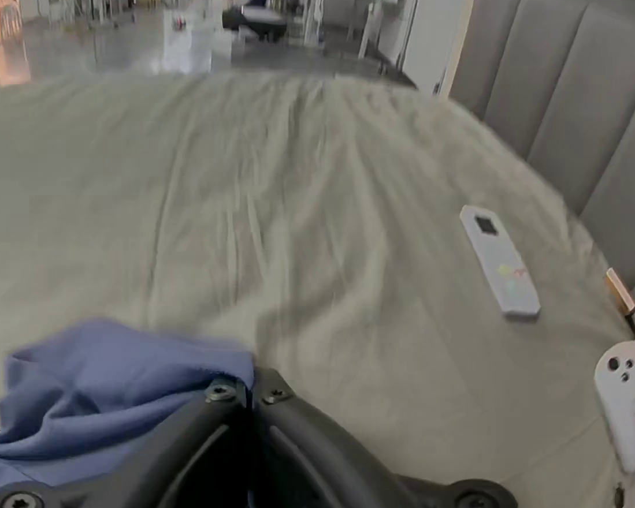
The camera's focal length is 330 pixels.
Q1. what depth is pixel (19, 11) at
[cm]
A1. 303.5 cm

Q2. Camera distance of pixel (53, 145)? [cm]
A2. 32.1 cm

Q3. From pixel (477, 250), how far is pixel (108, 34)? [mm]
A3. 4750 mm

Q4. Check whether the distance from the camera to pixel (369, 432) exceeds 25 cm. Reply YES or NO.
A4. NO

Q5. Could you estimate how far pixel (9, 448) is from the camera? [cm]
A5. 10.3 cm

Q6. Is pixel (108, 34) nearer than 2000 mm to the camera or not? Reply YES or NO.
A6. NO

